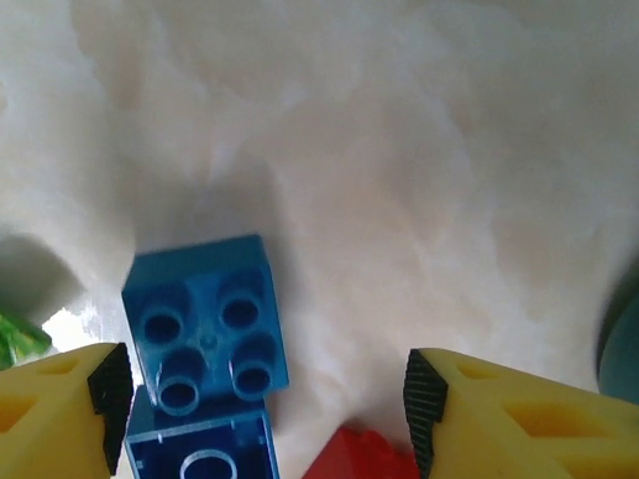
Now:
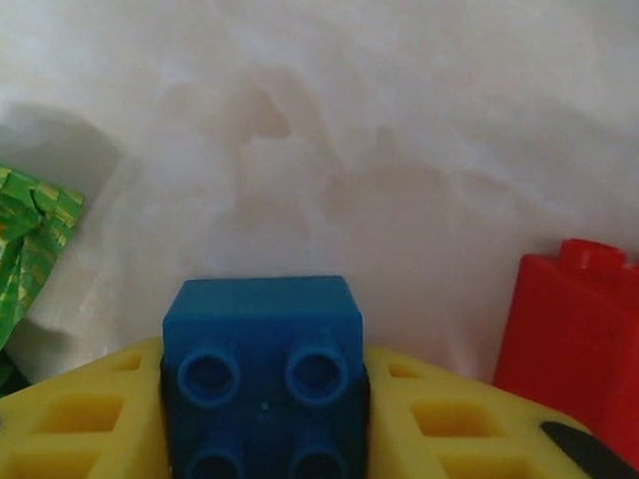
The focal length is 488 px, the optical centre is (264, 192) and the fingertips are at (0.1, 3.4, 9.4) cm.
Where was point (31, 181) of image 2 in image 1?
[12, 327]
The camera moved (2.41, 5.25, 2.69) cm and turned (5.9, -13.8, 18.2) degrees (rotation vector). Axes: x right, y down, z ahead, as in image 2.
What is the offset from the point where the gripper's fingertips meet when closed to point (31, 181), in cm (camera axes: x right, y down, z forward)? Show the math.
Match in image 1: (12, 327)
Lens distortion: small
Corrected for the turn = (12, 327) rotated by (-5.9, 13.8, -18.2) degrees = (197, 422)
Disparity in y = 422 − 181 = 241 px
Pixels from centre = 422 − 192 = 230 px
Depth = (focal length × move down − pixels from centre × move ahead) / disparity = (488 × 5.25 − 230 × 2.69) / 241 = (2562 − 618.7) / 241 = 1943.3 / 241 = 8.1 cm
Right of the camera = (x − centre x) × depth / focal length = (31 − 264) × 8.1 / 488 = -3.9 cm
Down from the camera = (y − centre y) × depth / focal length = (181 − 192) × 8.1 / 488 = -0.2 cm
From the fingertips = (right, down, depth) − fingertips = (-3.9, -0.2, 8.1) − (0.1, 3.4, 9.4) = (-4.0, -3.6, -1.3) cm
Between the fingers? no
